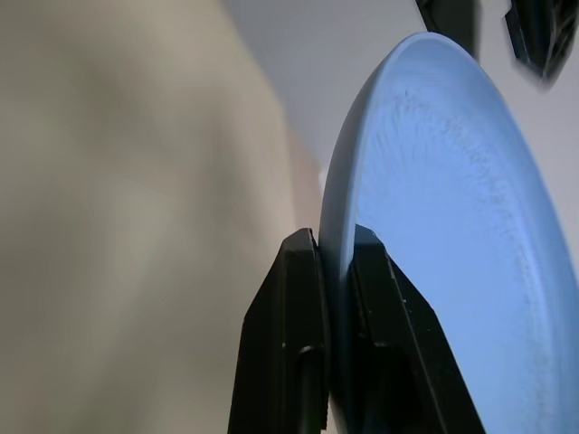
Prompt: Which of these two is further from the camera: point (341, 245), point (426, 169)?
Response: point (426, 169)

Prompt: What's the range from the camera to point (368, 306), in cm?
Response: 6.4 centimetres

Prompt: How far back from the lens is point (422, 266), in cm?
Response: 14.4 centimetres

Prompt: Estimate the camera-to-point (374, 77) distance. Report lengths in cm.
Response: 9.7 centimetres

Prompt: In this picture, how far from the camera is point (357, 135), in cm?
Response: 8.2 centimetres

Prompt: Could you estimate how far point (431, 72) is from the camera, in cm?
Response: 14.7 centimetres

